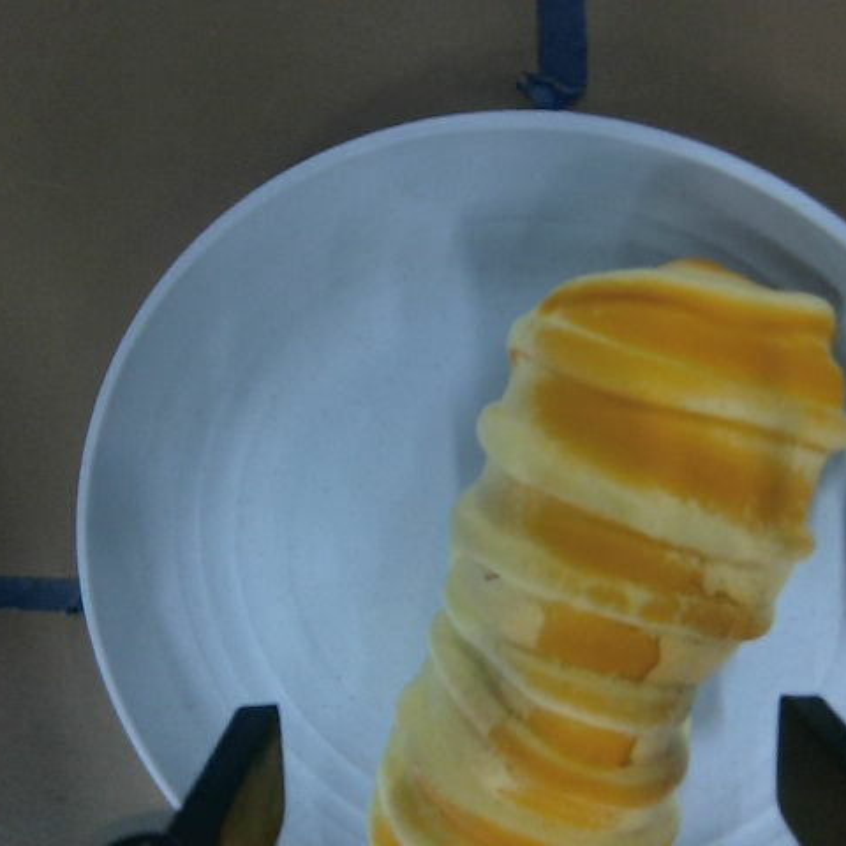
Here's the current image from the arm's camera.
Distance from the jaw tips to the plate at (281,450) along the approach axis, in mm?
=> 47 mm.
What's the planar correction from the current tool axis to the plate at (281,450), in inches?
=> 2.2 in to the left, then 1.8 in up.
